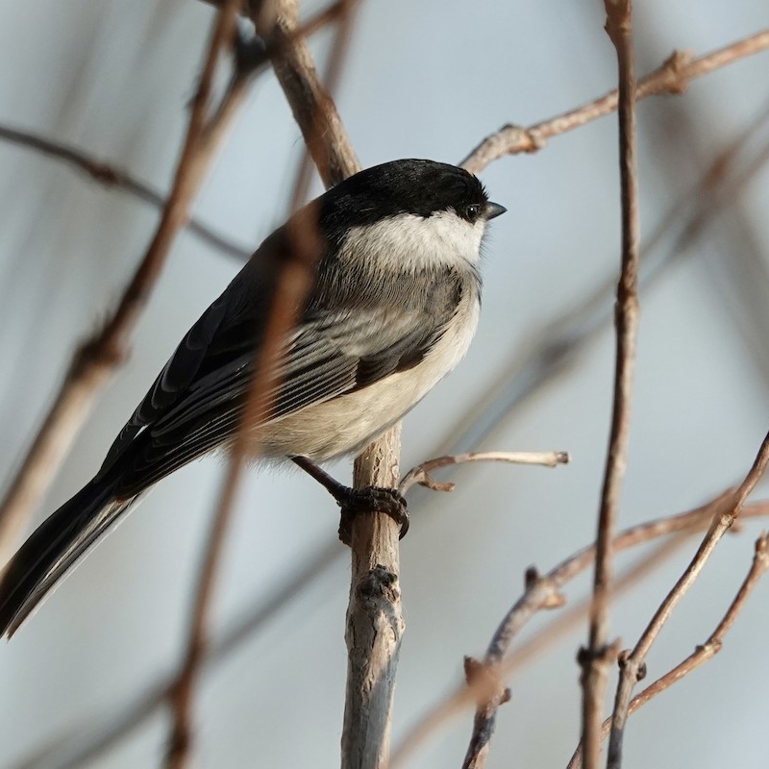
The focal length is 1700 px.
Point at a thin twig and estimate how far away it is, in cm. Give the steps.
Position in the image: (476, 457)
Endpoints: (401, 479), (568, 452)
Apparent size = √((568 - 401)² + (479 - 452)²) = 169 px
Real size ≈ 2.6 cm
Distance = focal length · real size / apparent size = 1700 · 2.6 / 169 = 26.2 cm
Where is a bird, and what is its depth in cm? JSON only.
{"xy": [319, 365], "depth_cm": 30.2}
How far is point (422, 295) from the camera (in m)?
0.314
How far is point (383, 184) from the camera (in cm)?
31.2
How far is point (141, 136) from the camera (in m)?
0.258
